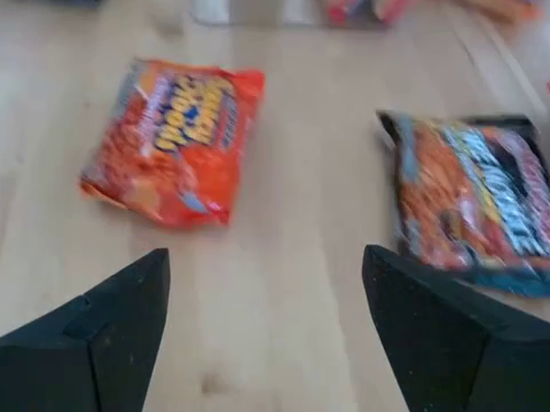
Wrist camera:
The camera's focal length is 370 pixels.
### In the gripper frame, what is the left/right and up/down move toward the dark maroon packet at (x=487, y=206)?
It's 6.3 inches to the right and 1.2 inches down.

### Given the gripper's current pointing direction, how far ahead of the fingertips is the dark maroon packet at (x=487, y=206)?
Around 5.2 inches forward.

